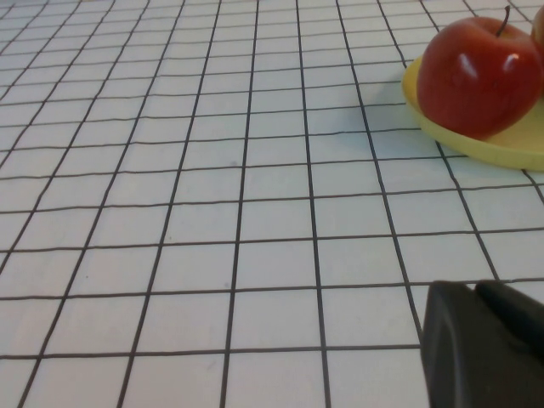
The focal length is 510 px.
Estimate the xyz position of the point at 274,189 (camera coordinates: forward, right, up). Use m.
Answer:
(0.353, 0.004, 0.014)

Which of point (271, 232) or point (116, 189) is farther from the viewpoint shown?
point (116, 189)

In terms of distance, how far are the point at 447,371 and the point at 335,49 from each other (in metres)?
0.462

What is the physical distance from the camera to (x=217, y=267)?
0.302m

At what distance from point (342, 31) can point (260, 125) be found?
197 mm

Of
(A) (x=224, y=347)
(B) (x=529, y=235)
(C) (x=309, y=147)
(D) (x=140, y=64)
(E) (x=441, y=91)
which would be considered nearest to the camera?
(A) (x=224, y=347)

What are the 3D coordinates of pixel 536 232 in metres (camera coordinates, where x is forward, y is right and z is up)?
(0.305, 0.158, -0.013)

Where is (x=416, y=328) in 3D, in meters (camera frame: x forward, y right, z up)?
(0.261, 0.075, -0.060)

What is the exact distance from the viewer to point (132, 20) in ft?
1.934

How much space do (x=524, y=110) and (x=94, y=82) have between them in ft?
1.199

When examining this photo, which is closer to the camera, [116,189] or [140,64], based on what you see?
[116,189]

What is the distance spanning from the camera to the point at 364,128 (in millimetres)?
403

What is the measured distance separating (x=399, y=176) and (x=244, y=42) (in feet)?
0.877

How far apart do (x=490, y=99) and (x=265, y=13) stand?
0.341 m

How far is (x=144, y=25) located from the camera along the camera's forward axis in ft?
1.894

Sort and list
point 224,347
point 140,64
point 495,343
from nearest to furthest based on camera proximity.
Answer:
point 495,343 < point 224,347 < point 140,64

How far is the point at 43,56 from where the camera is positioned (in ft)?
1.747

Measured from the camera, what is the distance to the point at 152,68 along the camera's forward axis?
1.639 ft

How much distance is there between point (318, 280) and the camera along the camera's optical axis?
289 mm

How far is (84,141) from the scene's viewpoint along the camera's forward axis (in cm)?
41.3

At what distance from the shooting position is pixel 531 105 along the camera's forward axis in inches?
13.51

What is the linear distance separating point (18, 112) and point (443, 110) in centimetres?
35.2

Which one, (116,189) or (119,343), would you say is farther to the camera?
(116,189)
